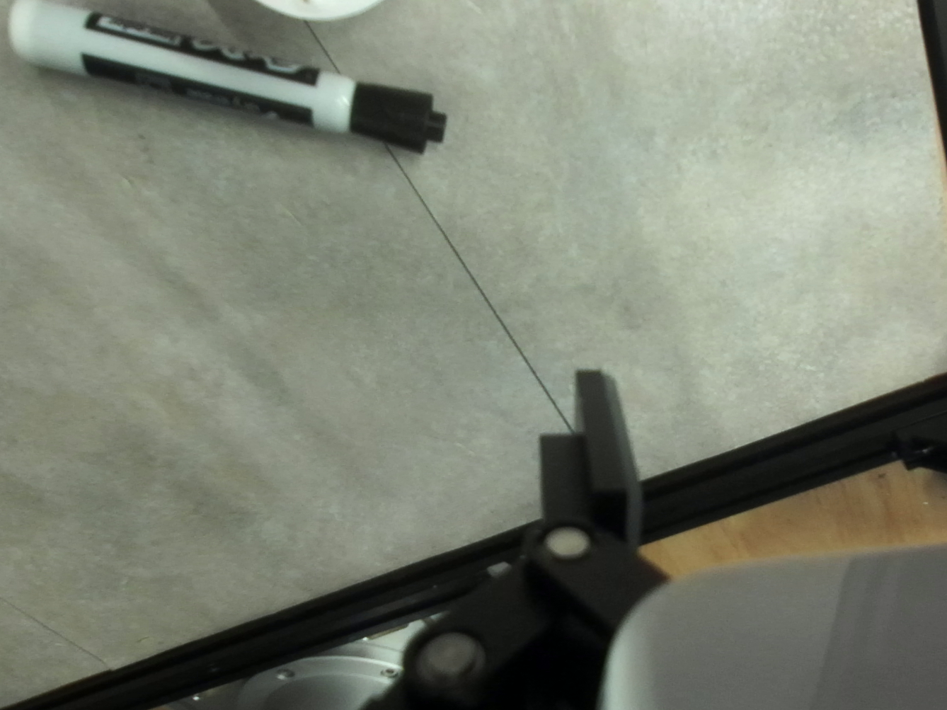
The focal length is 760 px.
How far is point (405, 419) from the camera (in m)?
0.303
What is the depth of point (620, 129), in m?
0.240
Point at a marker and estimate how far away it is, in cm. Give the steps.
Pixel: (204, 66)
Endpoints: (219, 105), (232, 49)
Size in the image = √((232 - 219)² + (105 - 49)²) = 57 px
True size ≈ 1.5 cm
Depth = focal length · true size / size in the image = 760 · 1.5 / 57 = 20.0 cm
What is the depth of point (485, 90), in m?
0.231
